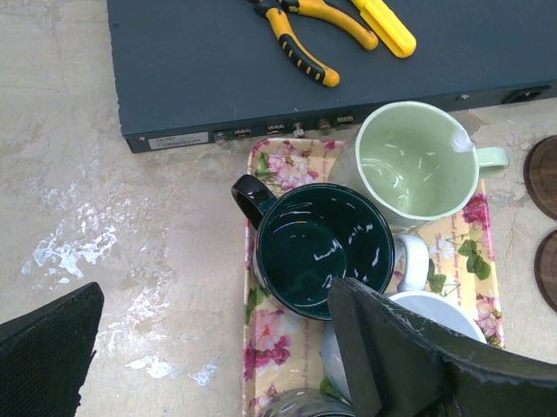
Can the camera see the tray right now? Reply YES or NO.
YES
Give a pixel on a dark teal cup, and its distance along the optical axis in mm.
318,249, 318 millimeters
